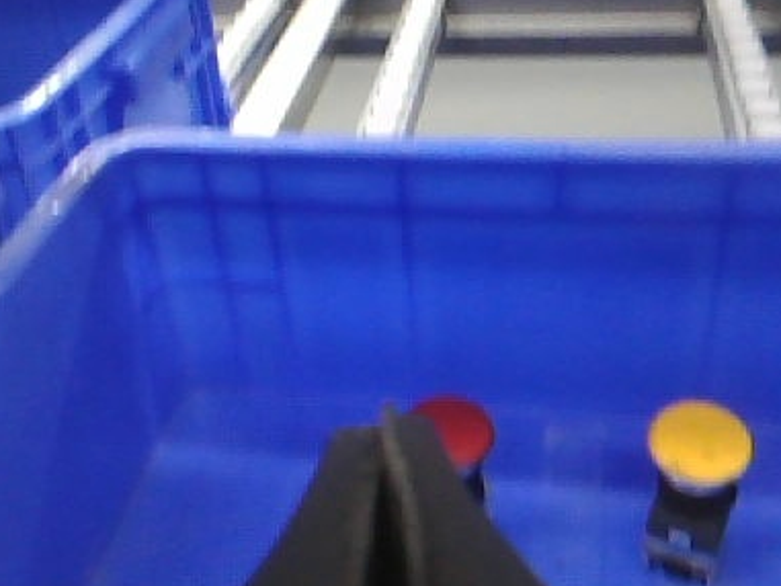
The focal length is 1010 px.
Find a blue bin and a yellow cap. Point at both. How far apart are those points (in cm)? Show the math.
Blue bin: at (70, 480), depth ~ 43.3 cm
Yellow cap: at (700, 441), depth ~ 40.0 cm
Difference across the image ~ 25.9 cm
Depth difference = 43.3 - 40.0 = 3.3 cm
Straight-line distance = sqrt(difference across the image**2 + depth difference**2) = sqrt(25.9**2 + 3.3**2) = 26.1 cm
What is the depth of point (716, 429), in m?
0.403
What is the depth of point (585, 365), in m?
0.494
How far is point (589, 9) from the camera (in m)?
1.098
